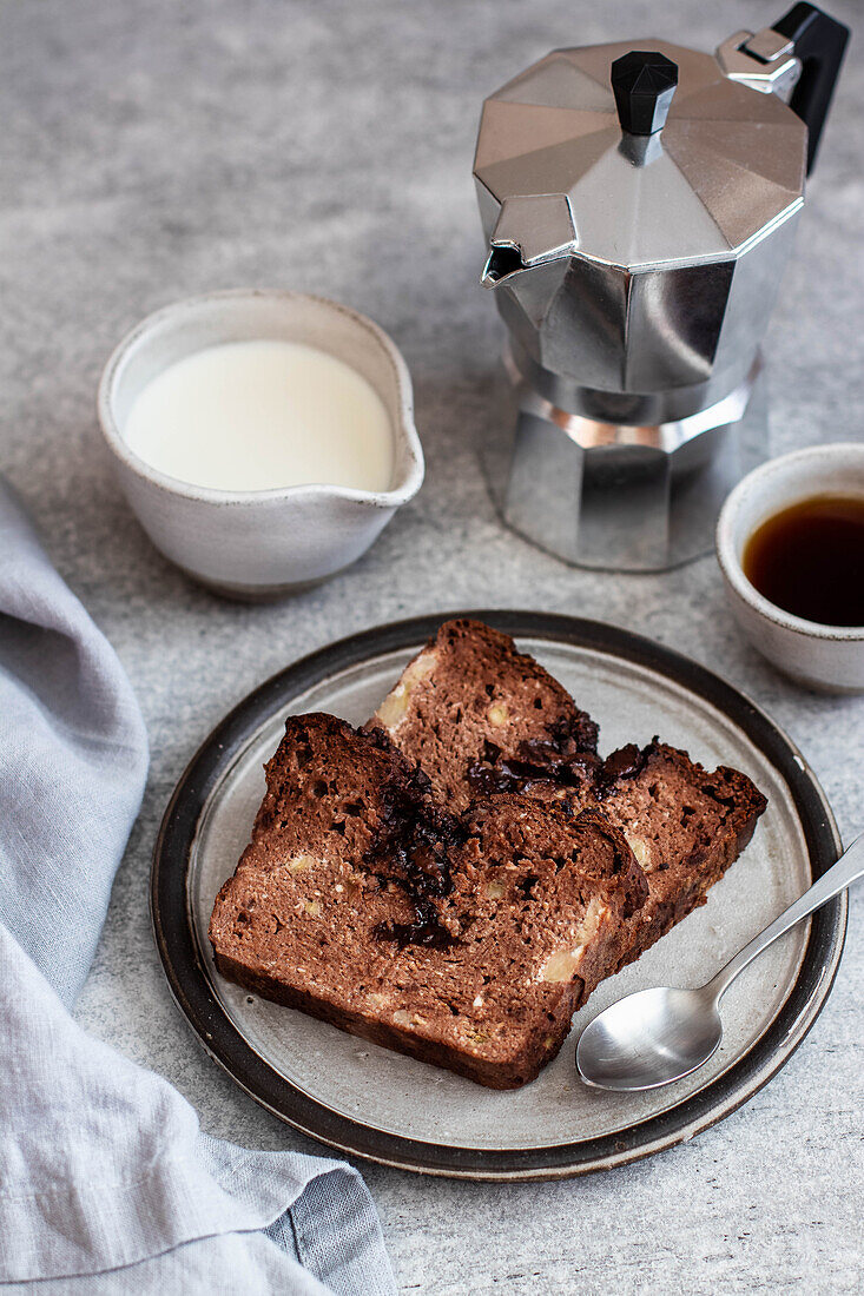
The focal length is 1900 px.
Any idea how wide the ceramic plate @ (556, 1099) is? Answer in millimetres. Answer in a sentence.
To fit around the ceramic plate @ (556, 1099), the fingers should spread 205 mm.
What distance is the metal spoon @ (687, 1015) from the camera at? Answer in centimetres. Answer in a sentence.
The camera sees the metal spoon @ (687, 1015) at a depth of 56 cm.
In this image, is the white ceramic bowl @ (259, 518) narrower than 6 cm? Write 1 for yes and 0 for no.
0
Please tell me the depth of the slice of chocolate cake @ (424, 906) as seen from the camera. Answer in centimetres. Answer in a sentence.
The camera sees the slice of chocolate cake @ (424, 906) at a depth of 56 cm.
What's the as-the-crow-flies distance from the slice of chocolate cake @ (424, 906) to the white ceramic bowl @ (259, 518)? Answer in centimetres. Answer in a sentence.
The direct distance between the slice of chocolate cake @ (424, 906) and the white ceramic bowl @ (259, 518) works out to 14 cm.
